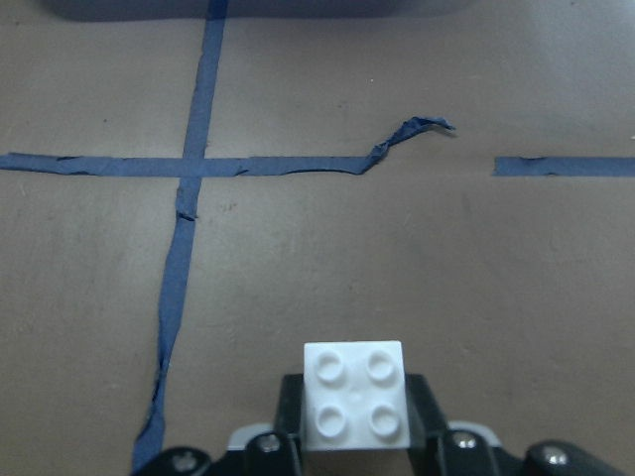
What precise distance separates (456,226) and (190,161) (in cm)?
12.2

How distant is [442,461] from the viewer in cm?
10.5

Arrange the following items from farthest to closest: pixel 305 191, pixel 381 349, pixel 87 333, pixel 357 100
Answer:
pixel 357 100, pixel 305 191, pixel 87 333, pixel 381 349

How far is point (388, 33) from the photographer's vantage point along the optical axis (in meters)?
0.24

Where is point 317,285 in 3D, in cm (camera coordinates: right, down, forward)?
(-0.1, 1.9, 18.5)

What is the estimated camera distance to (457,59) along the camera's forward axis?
235 mm

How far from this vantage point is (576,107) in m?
0.22

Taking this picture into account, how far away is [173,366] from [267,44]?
168 mm

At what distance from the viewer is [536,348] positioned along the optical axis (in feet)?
0.57

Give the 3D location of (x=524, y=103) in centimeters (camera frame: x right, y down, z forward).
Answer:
(9.9, -6.5, 22.2)

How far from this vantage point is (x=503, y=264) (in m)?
0.19

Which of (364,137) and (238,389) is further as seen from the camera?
(364,137)

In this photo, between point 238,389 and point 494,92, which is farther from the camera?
point 494,92

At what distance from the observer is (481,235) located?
193 millimetres

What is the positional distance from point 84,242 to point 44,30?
0.14 meters

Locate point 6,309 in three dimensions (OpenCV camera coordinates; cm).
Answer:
(-12.5, 2.9, 18.3)

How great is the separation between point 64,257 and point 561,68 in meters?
0.25

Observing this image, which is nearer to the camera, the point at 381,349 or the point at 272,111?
the point at 381,349

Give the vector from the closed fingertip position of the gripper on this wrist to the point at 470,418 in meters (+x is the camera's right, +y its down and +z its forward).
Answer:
(0.042, 0.006, 0.003)

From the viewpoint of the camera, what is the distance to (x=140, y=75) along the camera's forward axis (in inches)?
9.23

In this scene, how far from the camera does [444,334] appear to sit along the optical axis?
6.92 inches

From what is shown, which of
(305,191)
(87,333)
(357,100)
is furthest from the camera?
(357,100)

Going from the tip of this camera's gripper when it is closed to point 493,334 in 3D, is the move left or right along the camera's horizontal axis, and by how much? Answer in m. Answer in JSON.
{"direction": "right", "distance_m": 0.054}

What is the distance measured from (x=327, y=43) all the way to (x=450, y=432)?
7.82 inches

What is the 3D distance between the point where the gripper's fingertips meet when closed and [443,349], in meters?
0.04

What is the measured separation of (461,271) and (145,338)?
12.7 cm

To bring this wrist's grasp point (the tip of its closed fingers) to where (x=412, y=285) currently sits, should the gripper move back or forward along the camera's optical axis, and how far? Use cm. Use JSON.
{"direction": "forward", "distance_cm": 2.4}
